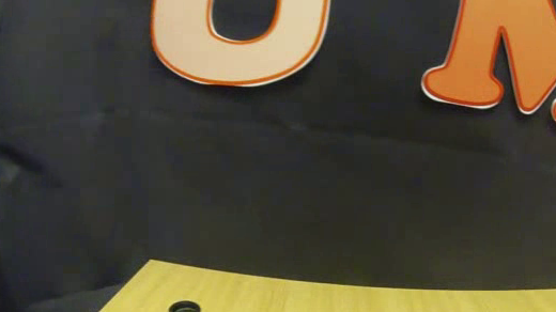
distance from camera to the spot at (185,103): 52 cm
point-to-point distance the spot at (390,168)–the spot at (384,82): 14 cm
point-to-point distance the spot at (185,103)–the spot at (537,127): 52 cm
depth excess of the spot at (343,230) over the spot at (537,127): 14 cm
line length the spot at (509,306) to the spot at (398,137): 42 cm
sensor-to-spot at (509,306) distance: 46 cm
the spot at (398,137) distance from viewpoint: 44 cm
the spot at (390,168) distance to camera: 46 cm
